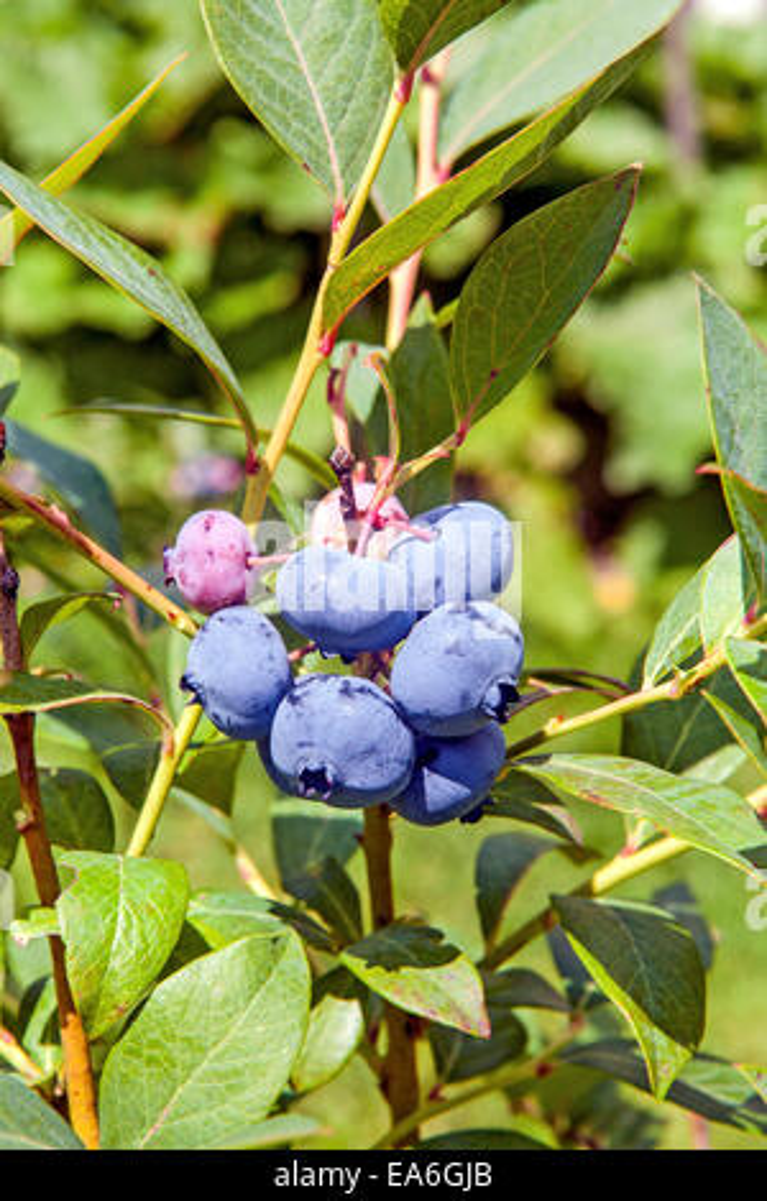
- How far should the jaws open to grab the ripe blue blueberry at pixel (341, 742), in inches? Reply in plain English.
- Width-wise, the ripe blue blueberry at pixel (341, 742) comes in at 0.6 in.
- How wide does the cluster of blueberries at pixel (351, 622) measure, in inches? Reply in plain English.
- The cluster of blueberries at pixel (351, 622) is approximately 1.6 in in width.
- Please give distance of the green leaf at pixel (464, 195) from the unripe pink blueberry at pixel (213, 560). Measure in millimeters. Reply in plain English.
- From the green leaf at pixel (464, 195) to the unripe pink blueberry at pixel (213, 560) it is 49 mm.
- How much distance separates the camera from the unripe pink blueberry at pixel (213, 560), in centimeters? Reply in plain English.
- The range from the camera to the unripe pink blueberry at pixel (213, 560) is 23.8 cm.
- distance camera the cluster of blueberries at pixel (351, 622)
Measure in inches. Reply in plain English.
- The camera sees the cluster of blueberries at pixel (351, 622) at a depth of 8.8 in.
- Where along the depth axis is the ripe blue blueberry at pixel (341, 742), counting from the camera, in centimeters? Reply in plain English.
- Relative to the camera, the ripe blue blueberry at pixel (341, 742) sits at a depth of 22.3 cm.
